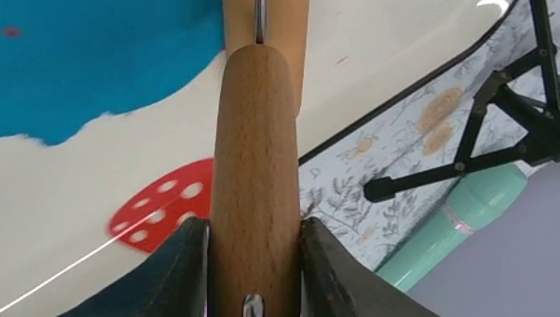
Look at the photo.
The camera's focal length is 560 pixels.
1. Out of the point at (217, 201) and the point at (554, 56), which one is the farther away?
the point at (554, 56)
2. How far from the point at (217, 201) is the point at (127, 104) in centimeters?
9.8 centimetres
3. From the camera, how far is the point at (291, 285) in centimeters?
12.6 centimetres
4. Say how far the point at (135, 309) is from the point at (439, 171). In centimeters, please.
32.9 centimetres
5. How far away does the point at (489, 132) sit from the point where this was shot in centimeters?
46.3 centimetres
